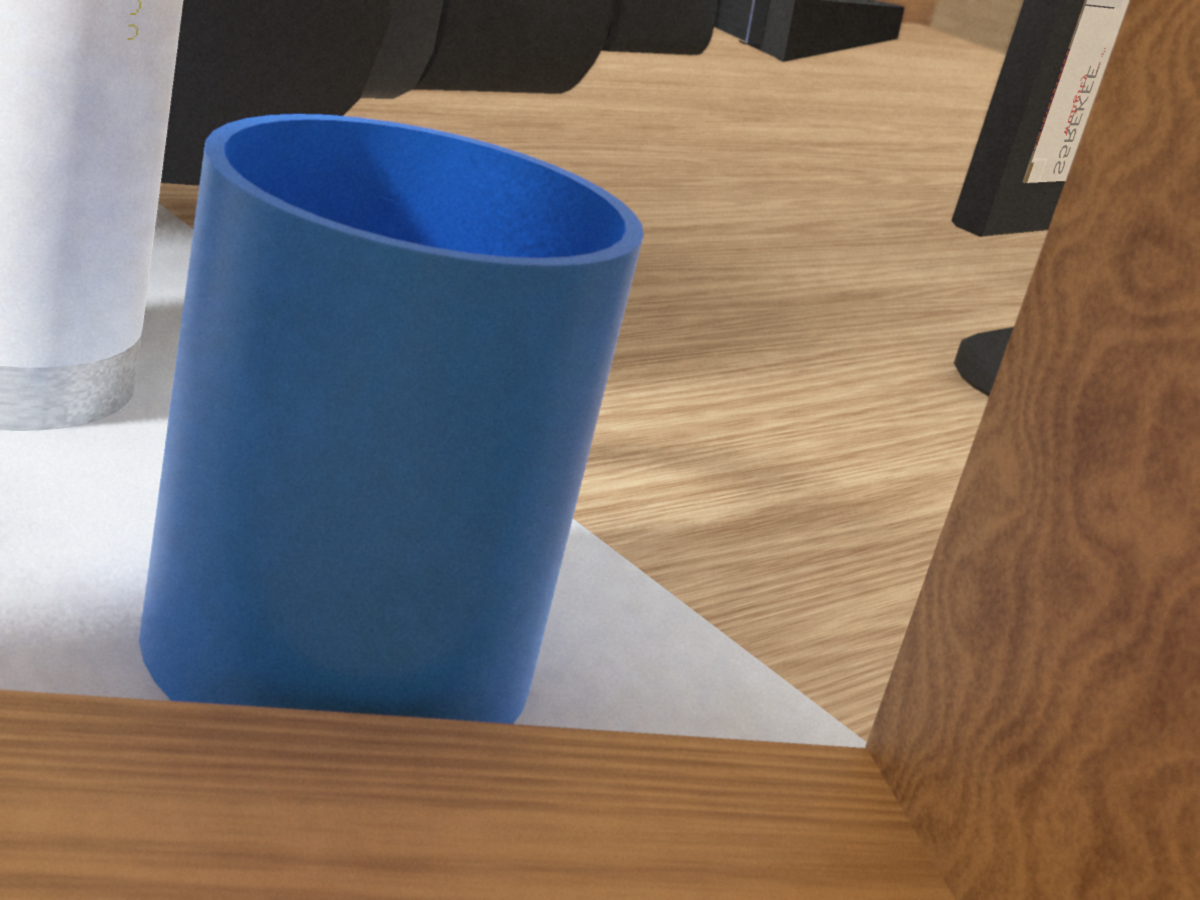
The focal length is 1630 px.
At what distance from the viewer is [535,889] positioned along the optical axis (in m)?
0.23

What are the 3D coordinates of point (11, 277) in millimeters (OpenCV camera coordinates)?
(-120, -35, 334)

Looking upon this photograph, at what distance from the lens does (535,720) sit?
0.29 m

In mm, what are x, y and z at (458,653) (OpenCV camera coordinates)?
(-23, 33, 267)

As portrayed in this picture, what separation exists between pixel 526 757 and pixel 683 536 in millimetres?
127

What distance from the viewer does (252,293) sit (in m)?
0.24

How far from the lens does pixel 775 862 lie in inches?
9.80

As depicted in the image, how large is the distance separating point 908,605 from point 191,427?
0.593 feet

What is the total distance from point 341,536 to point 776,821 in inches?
3.22

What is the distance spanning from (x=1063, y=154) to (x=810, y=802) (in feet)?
0.51

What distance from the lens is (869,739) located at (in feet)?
0.93

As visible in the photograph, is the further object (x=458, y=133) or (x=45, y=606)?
(x=458, y=133)

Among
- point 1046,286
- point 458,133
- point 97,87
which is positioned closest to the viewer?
point 1046,286

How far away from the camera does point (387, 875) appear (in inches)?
8.89

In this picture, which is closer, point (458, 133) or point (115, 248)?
point (115, 248)

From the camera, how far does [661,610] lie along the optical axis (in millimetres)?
343

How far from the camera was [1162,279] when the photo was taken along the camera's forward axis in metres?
0.22

